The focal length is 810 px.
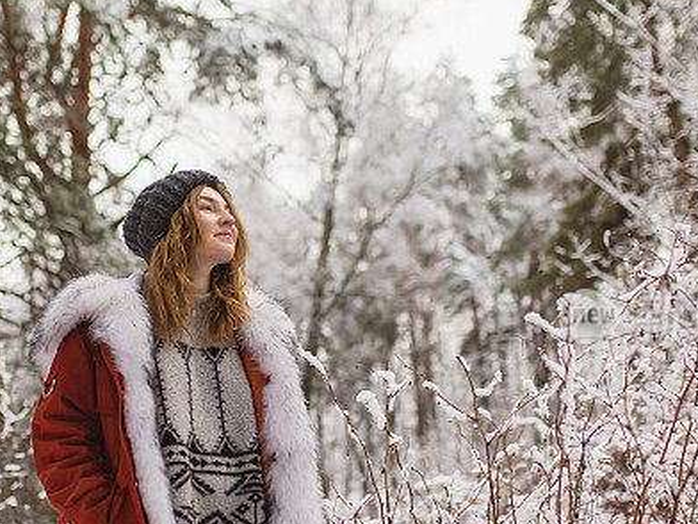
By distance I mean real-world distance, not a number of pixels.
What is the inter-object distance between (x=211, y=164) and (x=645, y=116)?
557 cm

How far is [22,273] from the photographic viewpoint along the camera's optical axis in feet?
26.9

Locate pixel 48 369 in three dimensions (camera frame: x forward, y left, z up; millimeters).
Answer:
(1979, 769, -275)

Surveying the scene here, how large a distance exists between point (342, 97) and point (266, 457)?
988 centimetres

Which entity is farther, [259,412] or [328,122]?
[328,122]

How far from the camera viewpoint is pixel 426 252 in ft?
64.3

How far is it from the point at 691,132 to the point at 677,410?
327 inches

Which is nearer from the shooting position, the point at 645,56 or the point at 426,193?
the point at 645,56

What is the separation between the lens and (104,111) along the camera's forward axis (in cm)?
880

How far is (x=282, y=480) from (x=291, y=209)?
12480 mm

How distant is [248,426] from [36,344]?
59 centimetres

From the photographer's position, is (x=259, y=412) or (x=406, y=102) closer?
(x=259, y=412)

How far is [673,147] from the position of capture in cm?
1010

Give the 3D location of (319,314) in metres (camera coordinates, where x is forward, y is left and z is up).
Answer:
(12.62, 0.49, -0.83)

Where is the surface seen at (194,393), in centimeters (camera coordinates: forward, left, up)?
(201, 40, -33)

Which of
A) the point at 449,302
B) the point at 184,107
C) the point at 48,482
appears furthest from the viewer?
the point at 449,302

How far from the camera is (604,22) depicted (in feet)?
38.8

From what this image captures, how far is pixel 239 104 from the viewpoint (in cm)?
972

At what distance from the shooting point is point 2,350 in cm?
667

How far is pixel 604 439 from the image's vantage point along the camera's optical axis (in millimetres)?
2176

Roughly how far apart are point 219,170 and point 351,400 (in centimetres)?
618

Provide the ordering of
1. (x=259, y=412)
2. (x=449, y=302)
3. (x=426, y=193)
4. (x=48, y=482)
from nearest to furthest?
(x=48, y=482) < (x=259, y=412) < (x=426, y=193) < (x=449, y=302)

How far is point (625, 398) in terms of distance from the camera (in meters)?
2.12
